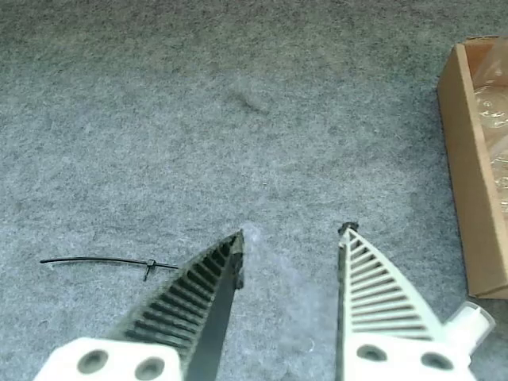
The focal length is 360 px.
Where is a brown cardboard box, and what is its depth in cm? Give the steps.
Pixel: (475, 175)
Edge pixels: (464, 42), (482, 297)
Span in the image = √((482 − 464)² + (297 − 42)²) = 256 px
True span ≈ 15.3 cm
Distance from the camera = focal length × true span / span in the image = 360 × 15.3 / 256 = 21.5 cm
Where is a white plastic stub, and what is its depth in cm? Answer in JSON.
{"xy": [475, 322], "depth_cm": 18.5}
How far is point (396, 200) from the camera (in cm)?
23.0
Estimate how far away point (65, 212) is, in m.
0.252
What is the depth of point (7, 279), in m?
0.237
